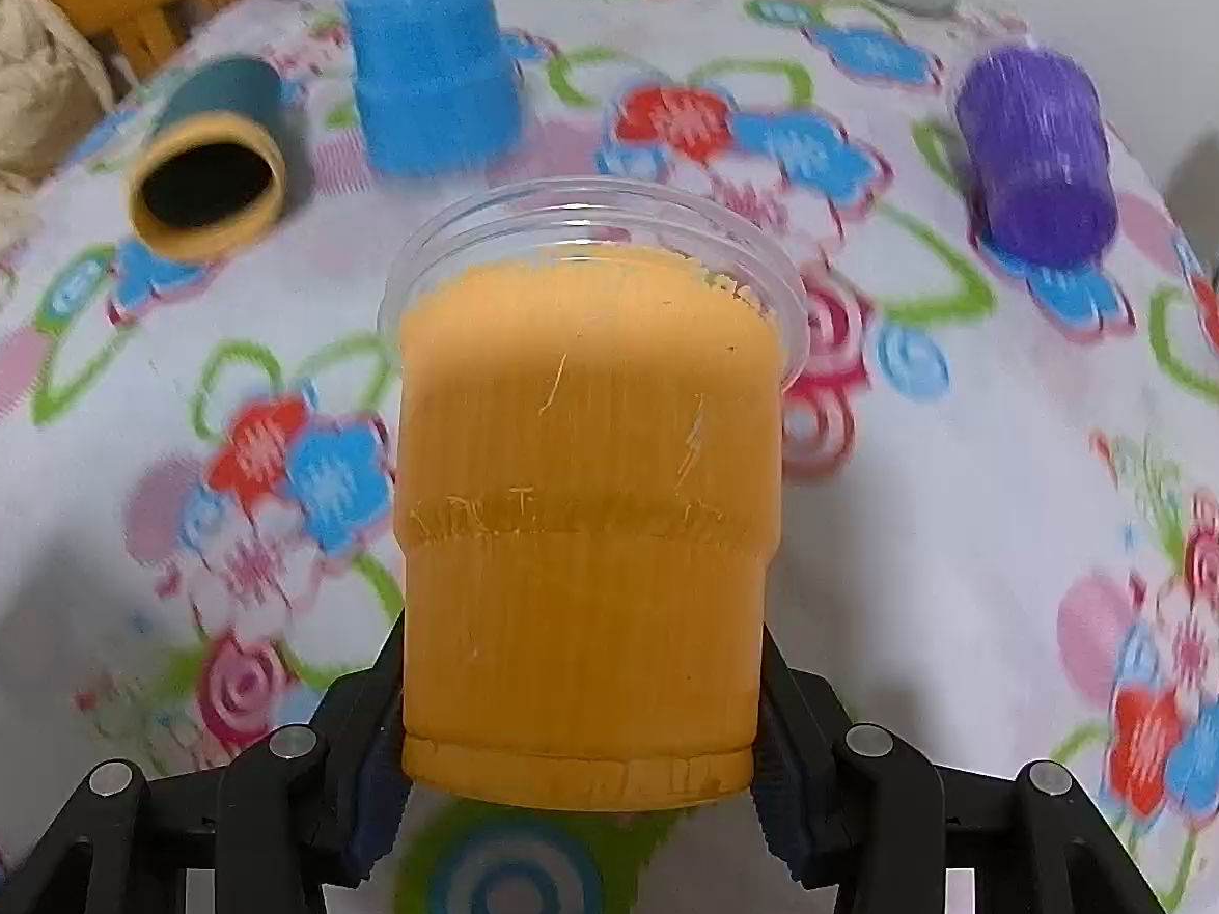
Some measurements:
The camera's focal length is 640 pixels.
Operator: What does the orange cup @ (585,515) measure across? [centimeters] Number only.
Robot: 5.4
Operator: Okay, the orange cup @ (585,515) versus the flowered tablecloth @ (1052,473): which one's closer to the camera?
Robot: orange cup
